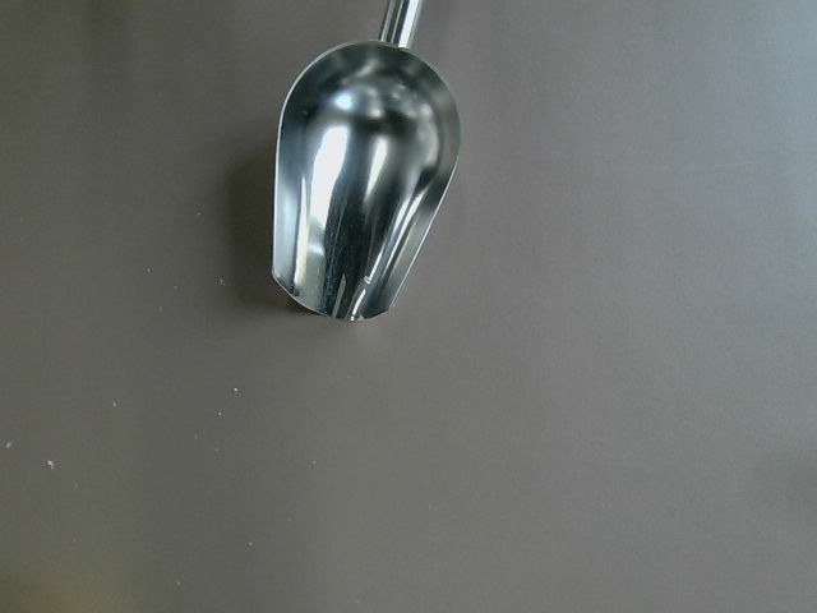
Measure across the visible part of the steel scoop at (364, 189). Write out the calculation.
Actual span ~ 14.8 cm
Endpoints: (355, 318), (376, 41)
Span in the image = sqrt((376 - 355)**2 + (318 - 41)**2) = 278 px
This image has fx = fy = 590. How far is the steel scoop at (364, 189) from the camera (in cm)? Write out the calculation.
Distance from the camera = focal length * actual span / span in the image = 590 * 14.8 / 278 = 31.4 cm
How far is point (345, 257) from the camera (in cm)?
33.2
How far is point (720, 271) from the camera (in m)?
0.349
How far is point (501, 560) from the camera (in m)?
0.335
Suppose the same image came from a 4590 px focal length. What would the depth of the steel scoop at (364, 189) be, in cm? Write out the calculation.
Distance from the camera = focal length * actual span / span in the image = 4590 * 14.8 / 278 = 244.4 cm
